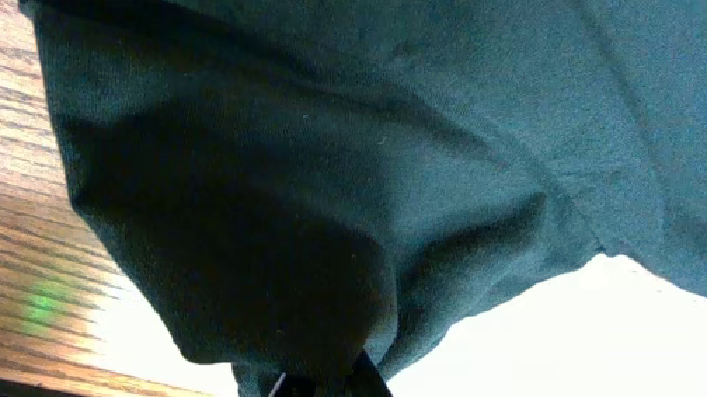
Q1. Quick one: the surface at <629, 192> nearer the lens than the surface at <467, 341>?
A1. yep

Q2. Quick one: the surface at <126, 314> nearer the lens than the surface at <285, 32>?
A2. nope

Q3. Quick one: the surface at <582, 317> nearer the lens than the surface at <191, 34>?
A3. nope

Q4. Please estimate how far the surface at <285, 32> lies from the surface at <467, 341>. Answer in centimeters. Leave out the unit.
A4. 14.9

